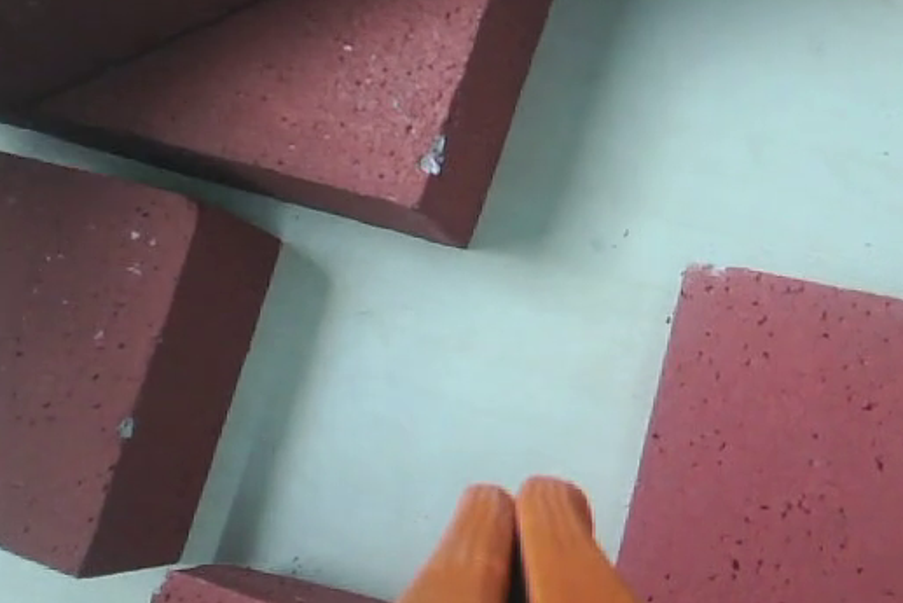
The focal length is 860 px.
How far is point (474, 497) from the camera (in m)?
0.110
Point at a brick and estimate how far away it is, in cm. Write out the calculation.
Position in the image: (116, 292)
Edge pixels: (27, 556), (127, 183)
Apparent size = sqrt((127 - 27)^2 + (556 - 183)^2) = 386 px
True size ≈ 11.9 cm
Depth = focal length * true size / apparent size = 860 * 11.9 / 386 = 26.5 cm
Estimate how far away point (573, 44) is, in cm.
30.5
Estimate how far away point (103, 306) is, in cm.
27.4
